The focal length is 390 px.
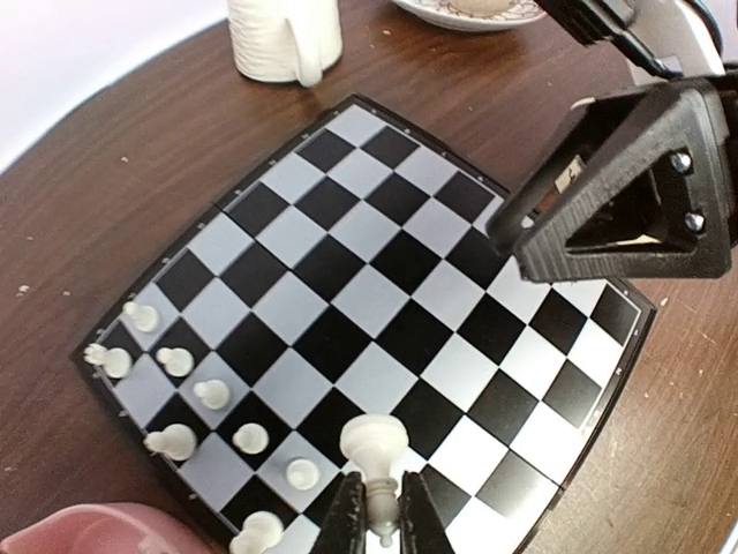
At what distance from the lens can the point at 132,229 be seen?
9.62 inches

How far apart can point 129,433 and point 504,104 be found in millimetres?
374

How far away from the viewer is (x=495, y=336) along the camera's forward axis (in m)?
0.211

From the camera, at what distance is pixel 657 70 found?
0.110 metres

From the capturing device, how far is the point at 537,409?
19.7cm

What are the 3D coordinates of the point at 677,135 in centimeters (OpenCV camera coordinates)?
(9.0, -4.6, 8.7)

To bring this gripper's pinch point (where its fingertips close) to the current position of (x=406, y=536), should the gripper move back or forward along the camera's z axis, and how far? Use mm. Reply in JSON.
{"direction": "back", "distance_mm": 26}

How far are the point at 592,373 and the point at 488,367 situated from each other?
0.224ft

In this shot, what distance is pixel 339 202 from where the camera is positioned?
23.8 centimetres

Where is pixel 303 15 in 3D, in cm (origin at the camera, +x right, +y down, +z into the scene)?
(-5.6, -19.9, 23.3)

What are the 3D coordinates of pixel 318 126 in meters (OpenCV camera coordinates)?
(-0.044, -0.118, 0.263)

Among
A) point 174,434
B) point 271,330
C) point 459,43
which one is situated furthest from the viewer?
point 459,43

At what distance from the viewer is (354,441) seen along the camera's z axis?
0.331ft

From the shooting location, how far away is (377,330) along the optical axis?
209 mm

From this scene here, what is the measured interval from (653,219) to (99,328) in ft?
0.977

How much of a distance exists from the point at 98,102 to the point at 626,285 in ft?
1.659

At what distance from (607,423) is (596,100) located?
7.47 inches

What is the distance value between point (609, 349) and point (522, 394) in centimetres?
6.8

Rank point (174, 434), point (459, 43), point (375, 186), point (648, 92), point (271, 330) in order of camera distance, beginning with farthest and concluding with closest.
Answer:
point (459, 43) → point (375, 186) → point (271, 330) → point (174, 434) → point (648, 92)

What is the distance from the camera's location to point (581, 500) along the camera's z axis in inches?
7.52

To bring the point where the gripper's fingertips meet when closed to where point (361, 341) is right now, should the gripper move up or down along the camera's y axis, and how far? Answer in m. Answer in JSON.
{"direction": "up", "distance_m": 0.025}

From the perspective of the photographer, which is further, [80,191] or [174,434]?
[80,191]

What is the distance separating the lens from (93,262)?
0.234 meters

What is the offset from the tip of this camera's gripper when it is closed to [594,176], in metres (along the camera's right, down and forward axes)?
(0.065, -0.087, 0.010)

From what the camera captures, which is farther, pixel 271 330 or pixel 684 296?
pixel 684 296

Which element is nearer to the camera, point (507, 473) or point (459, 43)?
point (507, 473)

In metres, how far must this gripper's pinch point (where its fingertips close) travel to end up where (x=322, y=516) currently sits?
0.105
